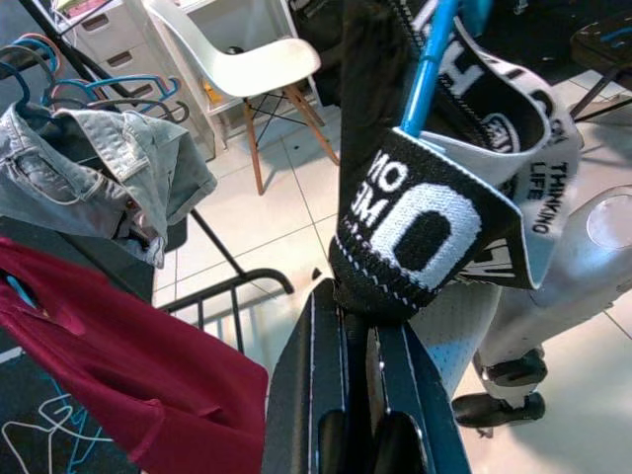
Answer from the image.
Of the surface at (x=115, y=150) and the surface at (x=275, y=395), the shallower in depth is the surface at (x=275, y=395).
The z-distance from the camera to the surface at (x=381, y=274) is 2.9in.
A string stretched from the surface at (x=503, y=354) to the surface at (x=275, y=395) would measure 21.0in.
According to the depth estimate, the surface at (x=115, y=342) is 18.1in from the camera.
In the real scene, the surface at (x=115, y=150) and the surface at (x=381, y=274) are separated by 24.1in, point to point.
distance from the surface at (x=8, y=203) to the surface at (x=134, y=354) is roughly 10.9in
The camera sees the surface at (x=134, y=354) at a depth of 18.8in.
